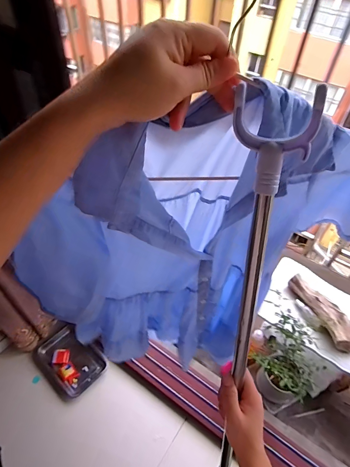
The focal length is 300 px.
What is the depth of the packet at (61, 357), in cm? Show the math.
Edges: (52, 356), (69, 356)
True size ≈ 7.8 cm
Size in pixels = 69 - 52 = 17 px
Depth = focal length * true size / size in pixels = 300 * 7.8 / 17 = 137.6 cm
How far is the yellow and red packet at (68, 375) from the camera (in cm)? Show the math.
Edges: (62, 365), (76, 384)
True size ≈ 10.1 cm
Size in pixels = sqrt((76 - 62)^2 + (384 - 365)^2) = 24 px
Depth = focal length * true size / size in pixels = 300 * 10.1 / 24 = 126.2 cm
